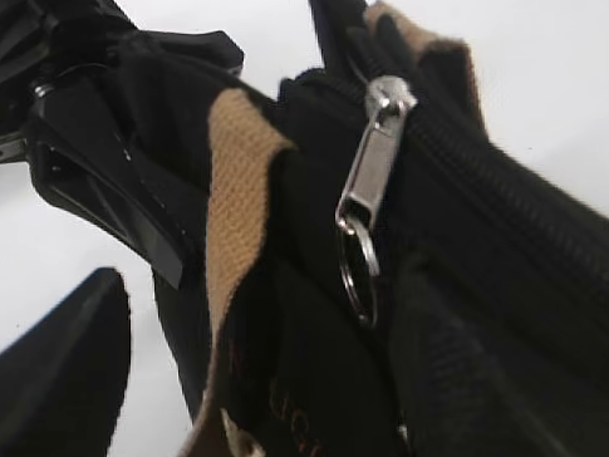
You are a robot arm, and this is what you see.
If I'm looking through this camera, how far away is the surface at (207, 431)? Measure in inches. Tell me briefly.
Around 7.7 inches.

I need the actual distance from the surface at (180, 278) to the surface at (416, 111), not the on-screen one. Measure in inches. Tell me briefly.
approx 4.1 inches

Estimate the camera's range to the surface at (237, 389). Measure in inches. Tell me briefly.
7.2 inches, roughly.

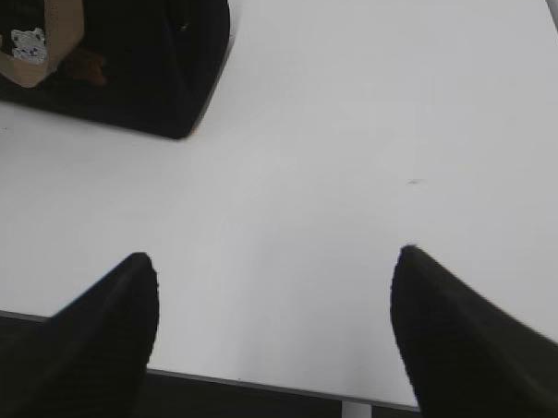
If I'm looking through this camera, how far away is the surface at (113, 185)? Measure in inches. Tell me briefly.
Around 15.4 inches.

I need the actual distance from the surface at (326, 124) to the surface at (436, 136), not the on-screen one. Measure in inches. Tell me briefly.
approx 4.2 inches

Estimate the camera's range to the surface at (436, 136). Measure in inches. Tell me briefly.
17.4 inches, roughly.

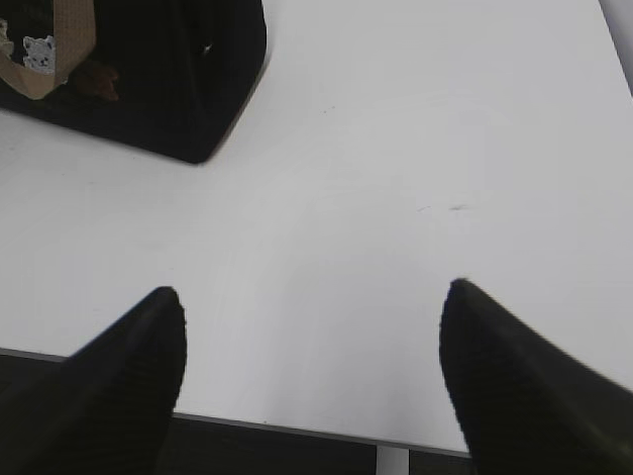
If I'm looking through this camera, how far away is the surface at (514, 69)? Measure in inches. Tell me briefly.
Around 19.9 inches.

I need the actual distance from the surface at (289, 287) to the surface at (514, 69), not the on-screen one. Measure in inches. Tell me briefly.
approx 13.3 inches

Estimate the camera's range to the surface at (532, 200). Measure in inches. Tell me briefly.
16.6 inches, roughly.

